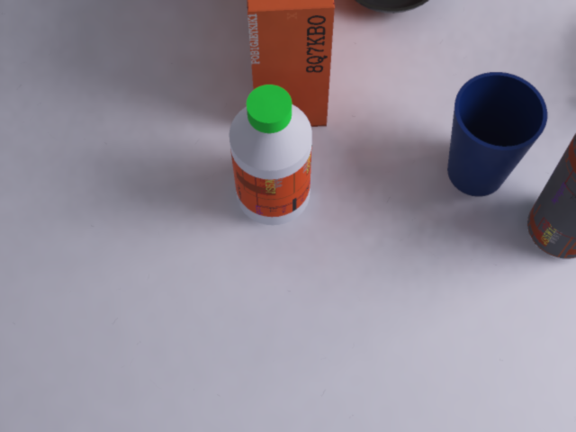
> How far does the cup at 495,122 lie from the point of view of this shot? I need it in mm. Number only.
653
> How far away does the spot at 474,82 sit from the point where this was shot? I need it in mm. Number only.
610
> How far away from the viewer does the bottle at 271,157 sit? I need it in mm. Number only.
574
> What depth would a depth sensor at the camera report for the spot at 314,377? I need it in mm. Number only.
607
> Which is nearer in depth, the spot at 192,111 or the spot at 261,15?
spot at 261,15
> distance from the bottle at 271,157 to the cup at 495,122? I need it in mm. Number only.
192
